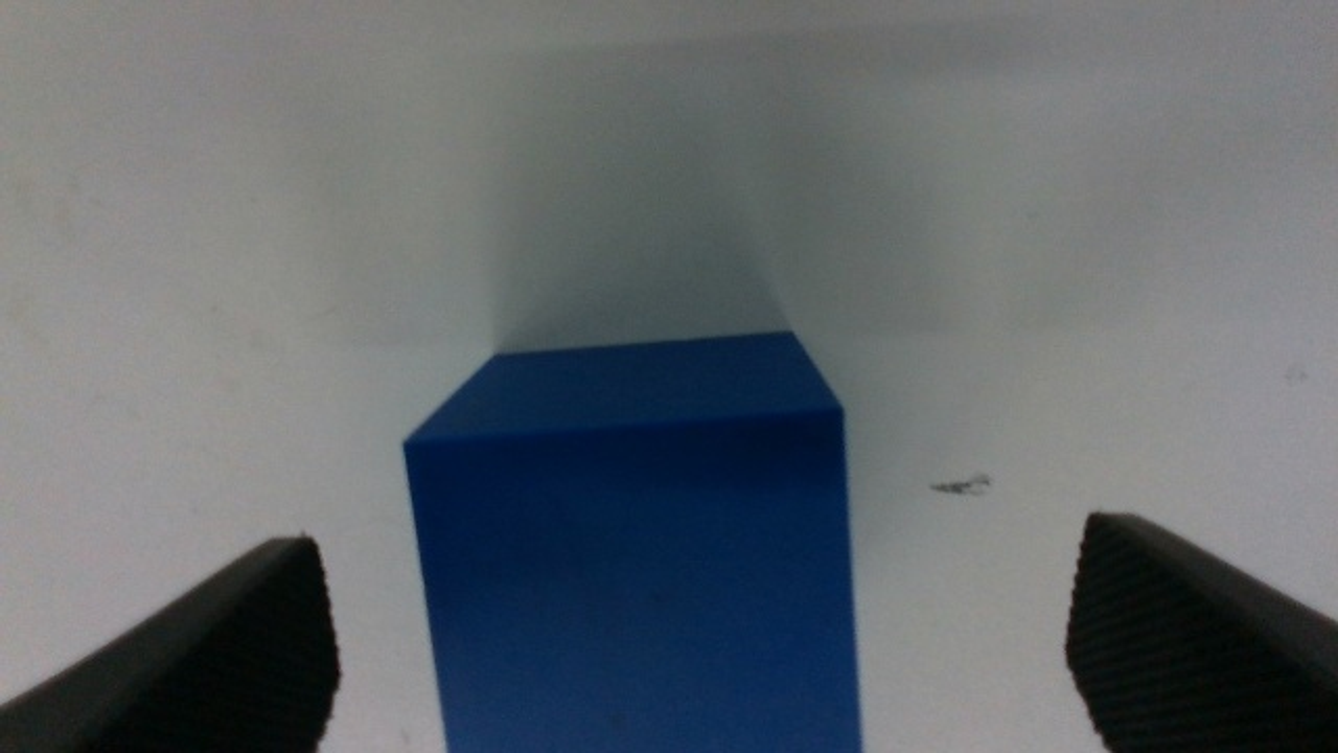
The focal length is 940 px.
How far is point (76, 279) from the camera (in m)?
0.155
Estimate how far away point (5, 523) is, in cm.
16.3
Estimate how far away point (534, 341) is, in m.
0.158
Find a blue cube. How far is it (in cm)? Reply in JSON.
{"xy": [630, 467], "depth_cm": 11.1}
